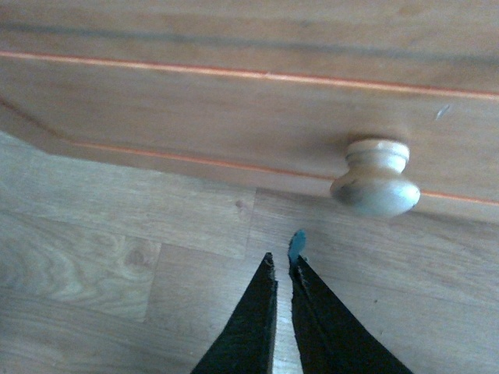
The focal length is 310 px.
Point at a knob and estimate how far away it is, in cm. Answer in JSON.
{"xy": [375, 188], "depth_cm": 7.8}
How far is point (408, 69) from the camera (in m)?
0.062
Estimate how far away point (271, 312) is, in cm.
7.6
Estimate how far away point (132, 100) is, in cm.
9.0
